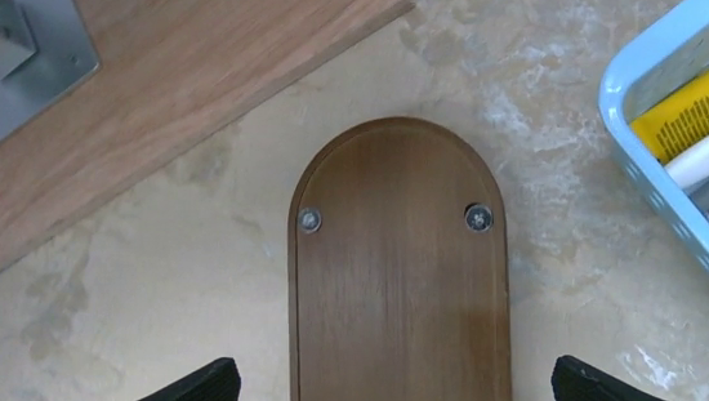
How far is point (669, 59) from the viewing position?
170mm

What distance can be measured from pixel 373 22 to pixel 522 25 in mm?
73

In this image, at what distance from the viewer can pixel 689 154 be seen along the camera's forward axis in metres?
0.20

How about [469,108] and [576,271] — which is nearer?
[576,271]

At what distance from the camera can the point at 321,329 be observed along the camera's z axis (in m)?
0.26

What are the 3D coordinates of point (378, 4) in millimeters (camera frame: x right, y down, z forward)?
(12, -96, 278)

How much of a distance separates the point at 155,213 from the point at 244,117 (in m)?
0.08

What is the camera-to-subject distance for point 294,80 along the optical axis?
30.1cm

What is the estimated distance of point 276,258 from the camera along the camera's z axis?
297mm

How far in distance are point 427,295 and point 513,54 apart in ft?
0.40

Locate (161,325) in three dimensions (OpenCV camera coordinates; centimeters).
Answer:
(-10.7, 7.0, 31.9)

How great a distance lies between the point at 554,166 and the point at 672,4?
0.09m

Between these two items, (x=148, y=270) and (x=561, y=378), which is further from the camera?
(x=148, y=270)

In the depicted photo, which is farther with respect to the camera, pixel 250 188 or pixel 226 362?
pixel 250 188

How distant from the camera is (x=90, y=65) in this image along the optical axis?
33.5 centimetres

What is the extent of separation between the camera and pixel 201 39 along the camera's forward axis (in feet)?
1.03

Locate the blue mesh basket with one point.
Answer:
(686,221)

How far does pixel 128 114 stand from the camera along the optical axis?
0.33m
